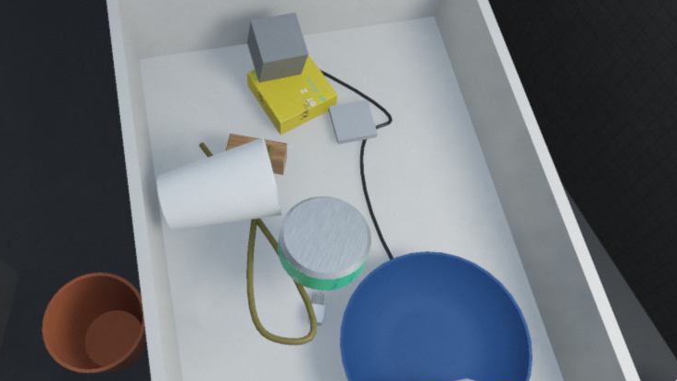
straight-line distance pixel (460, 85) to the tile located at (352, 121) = 148 millimetres
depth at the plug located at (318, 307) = 659 millimetres
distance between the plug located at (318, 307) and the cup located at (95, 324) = 227 millimetres
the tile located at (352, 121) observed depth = 756 millimetres
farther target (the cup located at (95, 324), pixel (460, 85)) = Pixel (460, 85)
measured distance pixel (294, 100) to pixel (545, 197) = 295 millimetres
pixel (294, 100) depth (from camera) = 743 millimetres
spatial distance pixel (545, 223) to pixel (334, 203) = 213 millimetres
